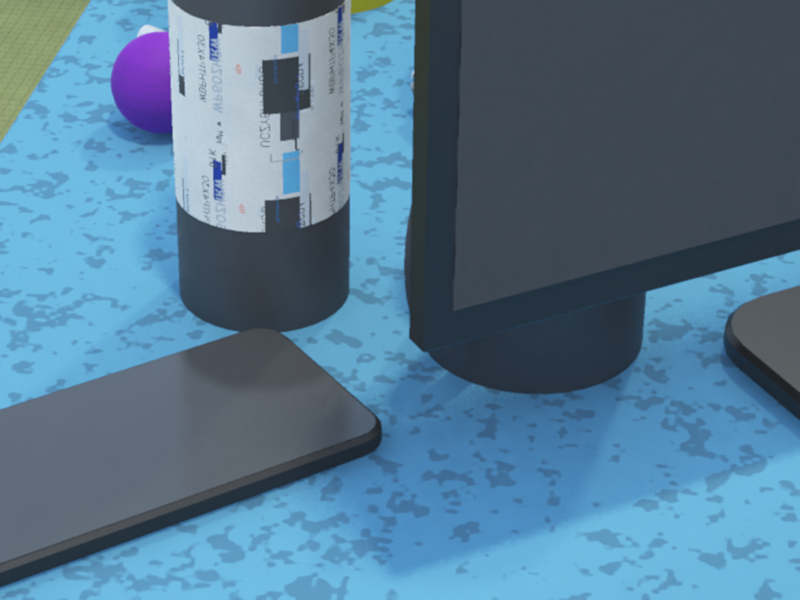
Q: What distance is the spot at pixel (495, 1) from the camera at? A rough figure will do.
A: roughly 62 centimetres
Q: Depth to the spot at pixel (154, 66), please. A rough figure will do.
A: roughly 94 centimetres
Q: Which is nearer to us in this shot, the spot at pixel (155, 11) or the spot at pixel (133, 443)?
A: the spot at pixel (133, 443)
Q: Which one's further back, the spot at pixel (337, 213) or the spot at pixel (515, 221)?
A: the spot at pixel (337, 213)
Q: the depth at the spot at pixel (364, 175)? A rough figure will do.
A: roughly 94 centimetres
